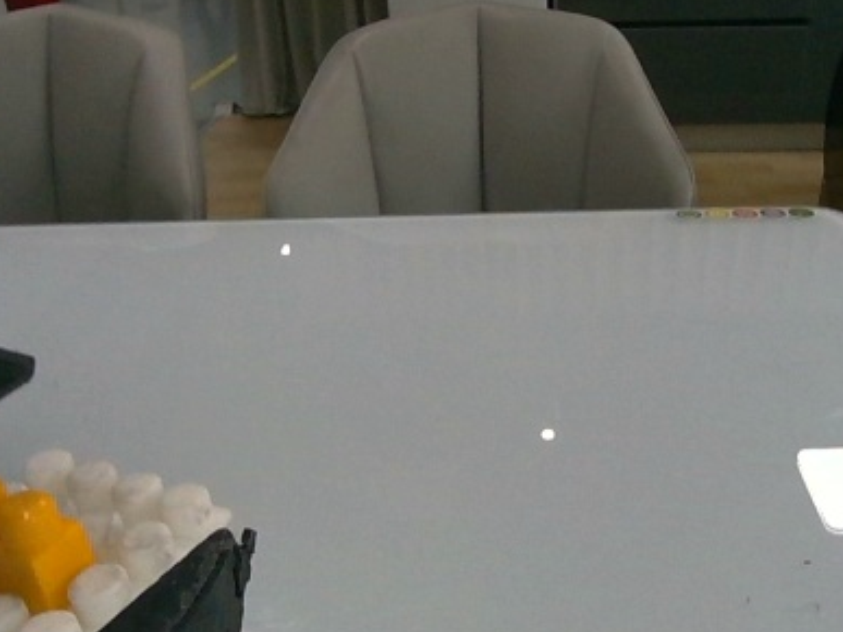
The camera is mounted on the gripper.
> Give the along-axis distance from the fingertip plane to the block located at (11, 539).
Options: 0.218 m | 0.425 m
0.218 m
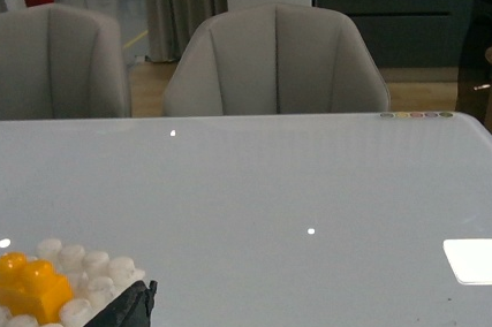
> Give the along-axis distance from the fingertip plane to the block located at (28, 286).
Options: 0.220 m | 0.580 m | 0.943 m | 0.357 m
0.220 m
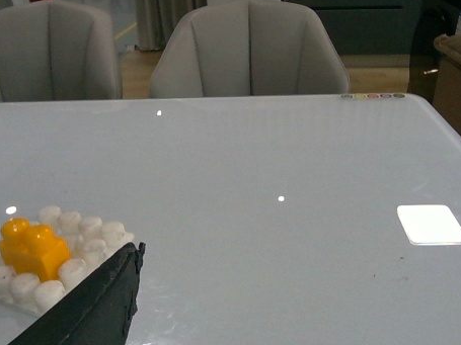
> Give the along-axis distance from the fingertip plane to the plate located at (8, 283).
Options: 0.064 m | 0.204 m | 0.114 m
0.204 m
